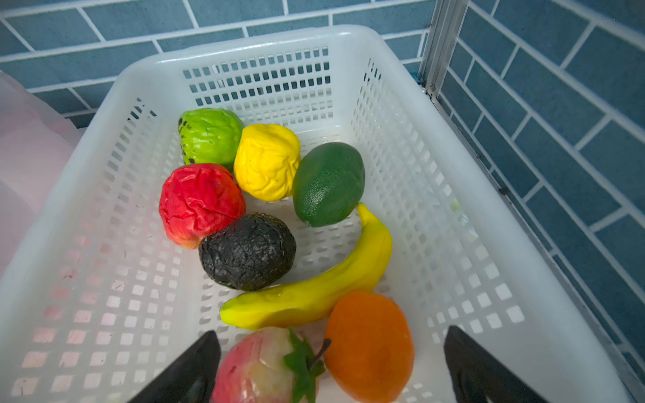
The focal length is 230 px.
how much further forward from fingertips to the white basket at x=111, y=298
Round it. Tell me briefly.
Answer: Close to 5 cm.
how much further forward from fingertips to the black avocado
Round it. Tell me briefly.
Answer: Close to 7 cm.
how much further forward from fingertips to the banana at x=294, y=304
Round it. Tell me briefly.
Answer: Close to 6 cm.
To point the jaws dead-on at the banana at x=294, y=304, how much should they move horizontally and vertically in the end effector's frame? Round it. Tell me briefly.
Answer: Go 2 cm left and 5 cm down.
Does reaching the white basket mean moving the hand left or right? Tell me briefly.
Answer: Easy: left.
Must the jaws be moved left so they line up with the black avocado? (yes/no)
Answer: yes
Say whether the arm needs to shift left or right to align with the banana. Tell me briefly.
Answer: Hmm, left.
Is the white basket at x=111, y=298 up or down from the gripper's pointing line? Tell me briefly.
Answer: Move down.
